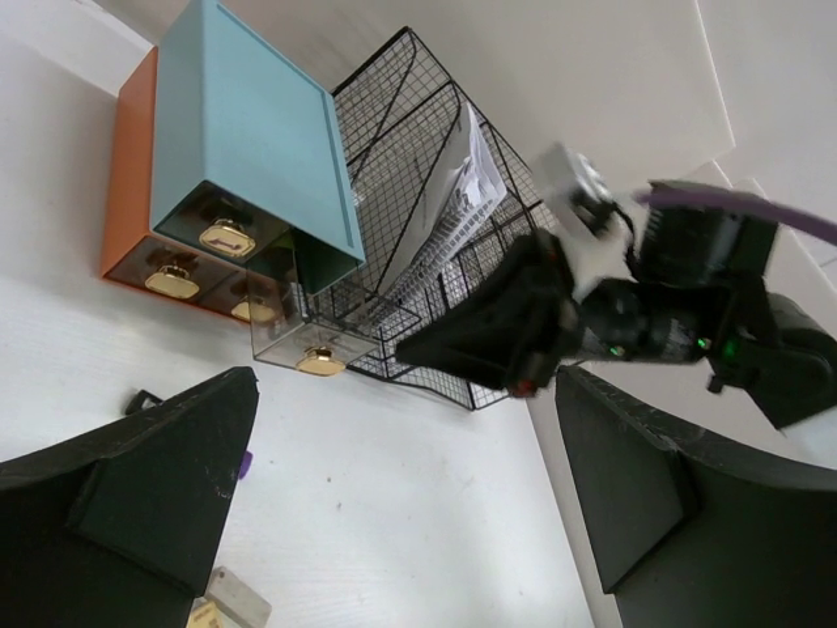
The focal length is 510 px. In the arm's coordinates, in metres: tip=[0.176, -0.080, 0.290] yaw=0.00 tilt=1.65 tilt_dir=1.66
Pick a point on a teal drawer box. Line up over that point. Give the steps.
Teal drawer box: at (249, 147)
Going straight down, the gripper lands at: (1, 595)
Gap right in the image ≈ -0.033 m (measured parallel to the ground, though from here the point appears right of the landing spot)
Gap up in the image ≈ 0.283 m
Image right, in the arm's axes = (cos(yaw), sin(yaw)) = (cos(0.00), sin(0.00)) = (1.000, 0.000)
Image up, in the arm's axes = (-sin(yaw), cos(yaw)) = (0.000, 1.000)
Move = gap right × image right + gap up × image up = -0.033 × (1.000, 0.000) + 0.283 × (0.000, 1.000) = (-0.033, 0.283) m
Target = tip + move = (0.176, -0.080) + (-0.033, 0.283) = (0.143, 0.203) m
Length of the move = √((-0.033)² + 0.283²) = 0.285 m
Lined up before the move (within 0.02 m)? 0.285 ≥ 0.02, so no
